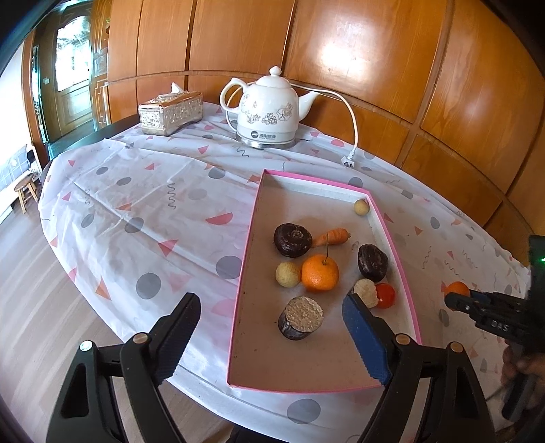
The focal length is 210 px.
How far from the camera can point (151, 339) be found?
0.065 meters

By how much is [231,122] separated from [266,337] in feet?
1.751

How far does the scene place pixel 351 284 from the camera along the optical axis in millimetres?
232

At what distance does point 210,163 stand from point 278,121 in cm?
17.8

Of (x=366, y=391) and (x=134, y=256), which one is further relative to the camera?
(x=134, y=256)

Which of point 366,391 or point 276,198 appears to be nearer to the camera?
point 366,391

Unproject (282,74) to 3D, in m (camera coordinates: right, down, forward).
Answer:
(0.034, -0.462, 0.459)

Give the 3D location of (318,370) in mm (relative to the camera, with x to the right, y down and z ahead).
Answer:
(44, 123, 161)

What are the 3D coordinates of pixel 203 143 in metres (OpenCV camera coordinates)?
(-0.155, -0.215, 0.427)

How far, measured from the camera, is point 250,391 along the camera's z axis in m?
0.152

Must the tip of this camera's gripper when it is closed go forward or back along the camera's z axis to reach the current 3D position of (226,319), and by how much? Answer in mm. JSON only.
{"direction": "forward", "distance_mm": 57}

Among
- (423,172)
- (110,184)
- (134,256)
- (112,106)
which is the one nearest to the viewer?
(134,256)

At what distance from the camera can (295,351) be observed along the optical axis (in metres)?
0.172

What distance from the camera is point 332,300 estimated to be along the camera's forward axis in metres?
0.215

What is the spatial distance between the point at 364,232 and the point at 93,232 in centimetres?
41.0

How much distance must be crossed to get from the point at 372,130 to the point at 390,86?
0.140m

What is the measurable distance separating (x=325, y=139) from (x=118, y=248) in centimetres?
52.4

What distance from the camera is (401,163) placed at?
18.60 inches

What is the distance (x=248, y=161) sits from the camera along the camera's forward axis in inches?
15.12

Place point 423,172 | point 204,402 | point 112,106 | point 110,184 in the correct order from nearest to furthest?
point 204,402 < point 110,184 < point 423,172 < point 112,106

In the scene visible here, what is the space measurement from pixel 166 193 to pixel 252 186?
0.143m

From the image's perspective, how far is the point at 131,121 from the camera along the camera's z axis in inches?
22.13

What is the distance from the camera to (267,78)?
0.375 metres

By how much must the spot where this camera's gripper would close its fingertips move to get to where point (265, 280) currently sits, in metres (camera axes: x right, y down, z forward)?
(-0.005, 0.011, 0.091)

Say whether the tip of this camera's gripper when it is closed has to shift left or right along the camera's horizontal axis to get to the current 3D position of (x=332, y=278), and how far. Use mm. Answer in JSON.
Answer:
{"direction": "right", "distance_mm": 62}

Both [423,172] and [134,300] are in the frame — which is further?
[423,172]

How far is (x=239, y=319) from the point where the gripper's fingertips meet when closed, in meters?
0.075
